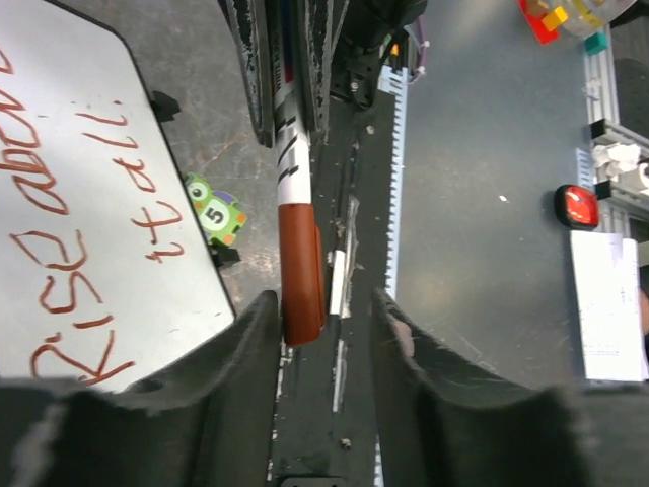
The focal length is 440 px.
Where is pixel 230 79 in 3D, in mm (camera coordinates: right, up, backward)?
(-100, 174, -467)

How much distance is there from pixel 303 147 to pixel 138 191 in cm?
24.9

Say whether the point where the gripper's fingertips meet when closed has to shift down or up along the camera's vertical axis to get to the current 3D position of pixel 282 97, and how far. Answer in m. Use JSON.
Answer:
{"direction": "up", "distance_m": 0.061}

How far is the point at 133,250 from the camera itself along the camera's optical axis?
310mm

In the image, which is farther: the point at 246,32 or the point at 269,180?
the point at 269,180

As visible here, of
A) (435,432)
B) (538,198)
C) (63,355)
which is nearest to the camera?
(435,432)

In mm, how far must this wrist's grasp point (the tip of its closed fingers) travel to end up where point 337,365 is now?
317

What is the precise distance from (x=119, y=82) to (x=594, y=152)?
28.65 inches

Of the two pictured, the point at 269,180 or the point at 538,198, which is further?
the point at 538,198

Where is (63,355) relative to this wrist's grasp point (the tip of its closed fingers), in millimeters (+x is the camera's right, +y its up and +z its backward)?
(-139, -41, -85)

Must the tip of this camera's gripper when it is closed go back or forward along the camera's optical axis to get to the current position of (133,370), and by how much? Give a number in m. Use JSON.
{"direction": "forward", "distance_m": 0.121}

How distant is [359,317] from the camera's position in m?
0.470

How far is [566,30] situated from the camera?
30.64 inches

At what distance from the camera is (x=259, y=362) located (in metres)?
0.104

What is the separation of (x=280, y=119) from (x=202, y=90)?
0.362 meters

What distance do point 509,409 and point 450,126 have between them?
23.80 inches

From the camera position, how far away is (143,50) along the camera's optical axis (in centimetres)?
43.2

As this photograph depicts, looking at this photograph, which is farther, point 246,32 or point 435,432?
point 246,32

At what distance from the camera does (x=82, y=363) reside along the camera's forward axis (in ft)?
0.794

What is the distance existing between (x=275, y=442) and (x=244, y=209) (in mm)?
226

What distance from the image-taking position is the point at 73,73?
32.3 centimetres

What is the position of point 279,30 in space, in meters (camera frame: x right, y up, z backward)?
(-0.012, 0.056, -0.115)

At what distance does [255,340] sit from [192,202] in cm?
32.4

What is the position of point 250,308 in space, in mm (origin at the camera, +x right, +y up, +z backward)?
(-21, -18, -124)

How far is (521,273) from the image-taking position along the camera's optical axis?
1.949 feet

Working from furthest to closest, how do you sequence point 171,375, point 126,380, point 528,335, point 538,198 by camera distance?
point 538,198, point 528,335, point 126,380, point 171,375

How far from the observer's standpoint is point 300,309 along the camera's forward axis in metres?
0.128
